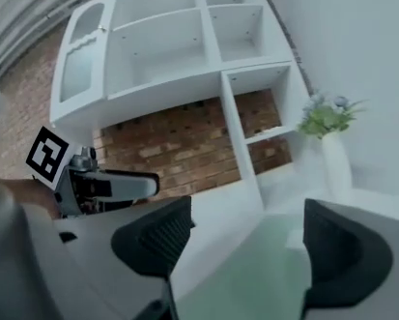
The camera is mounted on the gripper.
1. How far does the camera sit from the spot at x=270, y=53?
approximately 493 mm
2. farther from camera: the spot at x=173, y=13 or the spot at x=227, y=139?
the spot at x=227, y=139
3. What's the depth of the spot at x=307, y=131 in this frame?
approximately 345 mm
